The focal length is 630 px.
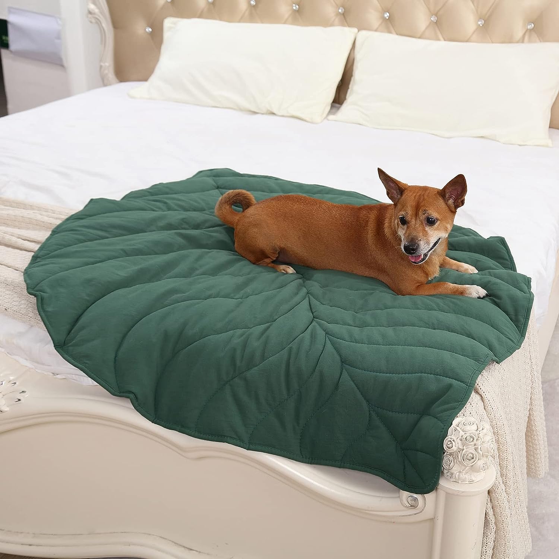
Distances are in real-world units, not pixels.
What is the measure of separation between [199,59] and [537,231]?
1.62m

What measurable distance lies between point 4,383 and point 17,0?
9.34 ft

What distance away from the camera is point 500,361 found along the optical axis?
1.07 meters

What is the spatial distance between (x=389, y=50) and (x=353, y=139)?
484 mm

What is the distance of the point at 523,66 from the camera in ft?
7.44

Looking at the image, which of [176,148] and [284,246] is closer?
[284,246]

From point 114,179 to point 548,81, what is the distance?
62.1 inches

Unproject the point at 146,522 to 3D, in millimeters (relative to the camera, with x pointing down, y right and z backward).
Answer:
(474, -260, -1222)

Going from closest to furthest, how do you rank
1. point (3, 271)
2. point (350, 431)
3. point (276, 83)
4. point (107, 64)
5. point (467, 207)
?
point (350, 431) < point (3, 271) < point (467, 207) < point (276, 83) < point (107, 64)

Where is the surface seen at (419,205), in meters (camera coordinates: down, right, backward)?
(-0.14, 0.27, -1.22)

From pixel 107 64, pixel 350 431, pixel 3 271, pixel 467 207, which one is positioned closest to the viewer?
pixel 350 431

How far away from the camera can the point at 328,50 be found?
2.53m

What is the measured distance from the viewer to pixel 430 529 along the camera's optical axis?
0.97 m

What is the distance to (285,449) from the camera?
100 cm

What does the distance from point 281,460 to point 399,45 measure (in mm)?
1953

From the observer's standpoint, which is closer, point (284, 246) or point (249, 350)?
point (249, 350)

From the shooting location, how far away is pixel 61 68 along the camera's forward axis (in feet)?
11.1

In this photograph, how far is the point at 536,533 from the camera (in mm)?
1509

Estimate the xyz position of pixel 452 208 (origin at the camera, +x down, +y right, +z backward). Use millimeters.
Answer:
(-143, 347, -1251)

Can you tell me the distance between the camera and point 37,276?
3.94 ft

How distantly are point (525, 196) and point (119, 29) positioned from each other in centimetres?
221

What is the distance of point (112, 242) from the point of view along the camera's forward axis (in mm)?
1365
